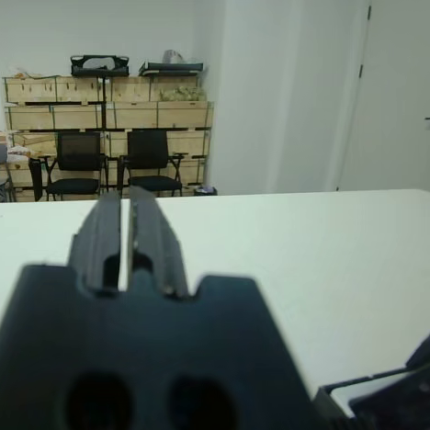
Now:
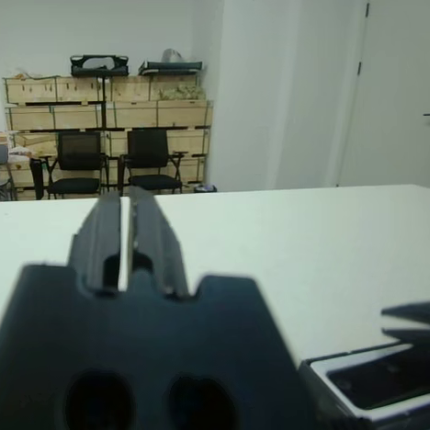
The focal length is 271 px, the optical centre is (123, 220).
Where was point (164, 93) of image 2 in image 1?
[164, 94]
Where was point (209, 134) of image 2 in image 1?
[210, 135]
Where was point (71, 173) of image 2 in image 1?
[70, 173]
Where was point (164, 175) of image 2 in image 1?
[163, 177]
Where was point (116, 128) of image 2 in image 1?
[116, 128]
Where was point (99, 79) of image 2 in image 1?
[99, 79]
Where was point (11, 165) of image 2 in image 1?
[10, 165]
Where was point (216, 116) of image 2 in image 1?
[216, 117]
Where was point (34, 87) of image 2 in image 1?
[34, 87]
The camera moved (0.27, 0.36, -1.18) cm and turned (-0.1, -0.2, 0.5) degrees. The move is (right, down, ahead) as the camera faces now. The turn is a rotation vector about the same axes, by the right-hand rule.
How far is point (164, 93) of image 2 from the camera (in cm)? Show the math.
In image 1: (164, 94)
Lens distortion: small
With the camera's turn undone = (164, 94) rotated by (0.1, 0.2, -0.5) degrees = (164, 93)
Parallax in x = 164 - 164 = 0 px, too small to triangulate
Depth by eye ≈ 312.0 cm
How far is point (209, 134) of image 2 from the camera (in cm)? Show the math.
In image 1: (210, 135)
Lens distortion: small
With the camera's turn undone = (210, 135) rotated by (0.1, 0.2, -0.5) degrees = (210, 134)
Parallax in x = 210 - 209 = 1 px, too small to triangulate
Depth by eye ≈ 298.0 cm
